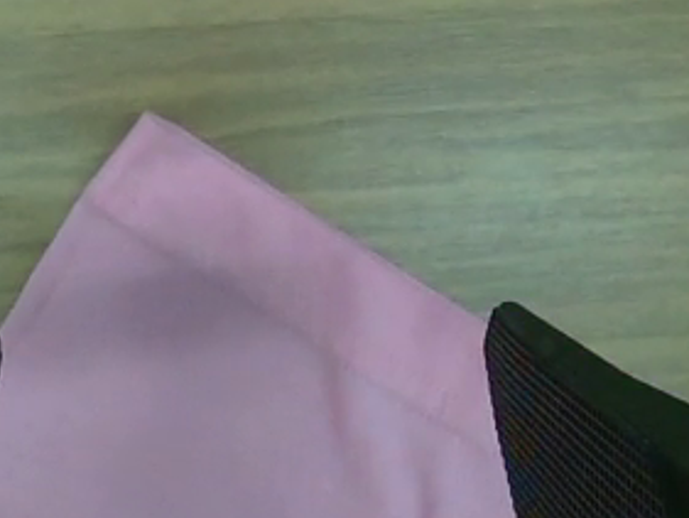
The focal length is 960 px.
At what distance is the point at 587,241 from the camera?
0.224 metres

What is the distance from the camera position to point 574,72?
0.220 meters

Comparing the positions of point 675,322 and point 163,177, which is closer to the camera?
point 163,177

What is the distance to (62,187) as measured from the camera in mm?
200

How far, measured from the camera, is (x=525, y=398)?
13.2 centimetres

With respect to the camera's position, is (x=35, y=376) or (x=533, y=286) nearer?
(x=35, y=376)

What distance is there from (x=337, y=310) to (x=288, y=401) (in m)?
0.023

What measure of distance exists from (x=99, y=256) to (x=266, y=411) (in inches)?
1.96

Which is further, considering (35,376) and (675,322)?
(675,322)

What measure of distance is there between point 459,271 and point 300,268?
36mm

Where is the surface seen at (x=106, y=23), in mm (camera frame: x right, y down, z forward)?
(-51, -50, 199)

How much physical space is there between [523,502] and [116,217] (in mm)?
107

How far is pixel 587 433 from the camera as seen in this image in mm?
106

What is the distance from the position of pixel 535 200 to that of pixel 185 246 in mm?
80

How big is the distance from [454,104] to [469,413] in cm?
7.0

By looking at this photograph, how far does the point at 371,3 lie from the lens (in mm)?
210

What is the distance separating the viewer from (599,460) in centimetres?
10.2

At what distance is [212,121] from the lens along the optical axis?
20.5 cm

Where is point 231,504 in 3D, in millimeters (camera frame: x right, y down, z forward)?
(-25, 54, 213)

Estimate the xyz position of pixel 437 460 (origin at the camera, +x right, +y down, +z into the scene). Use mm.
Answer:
(21, 45, 222)

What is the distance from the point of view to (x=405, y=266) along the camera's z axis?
0.710 ft
